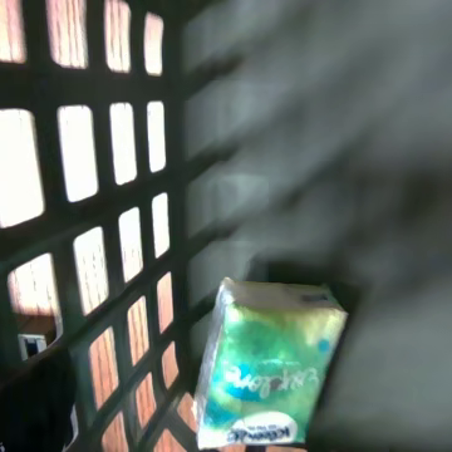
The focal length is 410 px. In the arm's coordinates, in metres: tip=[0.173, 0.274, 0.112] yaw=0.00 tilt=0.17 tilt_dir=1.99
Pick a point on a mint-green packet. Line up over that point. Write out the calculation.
Mint-green packet: pixel (278, 320)
Spot straight below the gripper: (284, 239)
Error right in the image ≈ 0.000 m
Error up in the image ≈ -0.022 m
Image right, in the arm's axes = (cos(yaw), sin(yaw)) = (cos(0.00), sin(0.00)) = (1.000, 0.000)
Image up, in the arm's axes = (-sin(yaw), cos(yaw)) = (0.000, 1.000)
Move = error right · image right + error up · image up = 0.000 · (1.000, 0.000) + (-0.022) · (0.000, 1.000) = (0.000, -0.022) m
Target = tip + move = (0.173, 0.274) + (0.000, -0.022) = (0.173, 0.252) m
Length of the move = √(0.000² + (-0.022)²) = 0.022 m
Lined up to begin with (within 0.02 m)? 0.022 ≥ 0.02, so no
